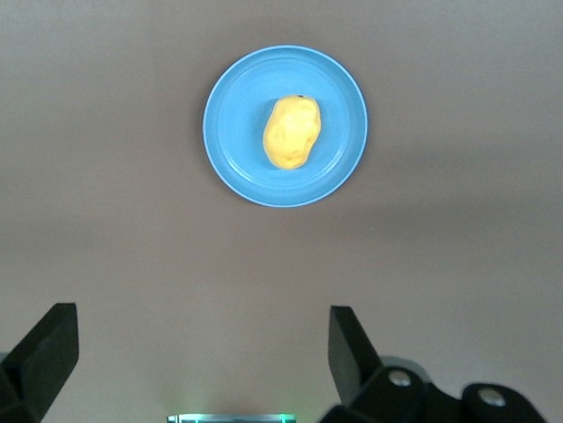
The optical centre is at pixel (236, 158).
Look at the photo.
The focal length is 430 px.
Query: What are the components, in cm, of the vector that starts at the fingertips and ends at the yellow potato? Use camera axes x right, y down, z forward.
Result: (7.6, -9.6, 32.4)
